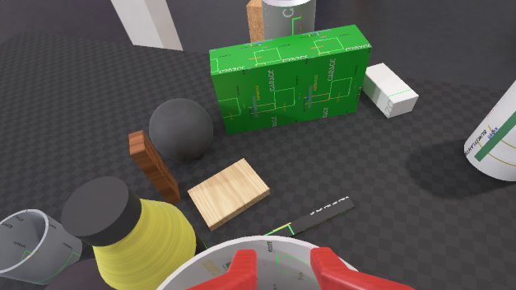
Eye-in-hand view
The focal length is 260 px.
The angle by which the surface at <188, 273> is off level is 89°.
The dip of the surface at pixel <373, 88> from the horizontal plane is 89°.
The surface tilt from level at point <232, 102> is 90°.
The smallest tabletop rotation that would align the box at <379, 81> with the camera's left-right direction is 73°.
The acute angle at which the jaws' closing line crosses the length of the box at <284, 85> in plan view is 7°.
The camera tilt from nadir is 41°.
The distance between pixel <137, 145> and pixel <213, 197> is 9 cm.
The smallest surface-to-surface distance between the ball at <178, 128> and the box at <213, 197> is 3 cm.
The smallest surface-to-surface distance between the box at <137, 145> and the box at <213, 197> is 1 cm.
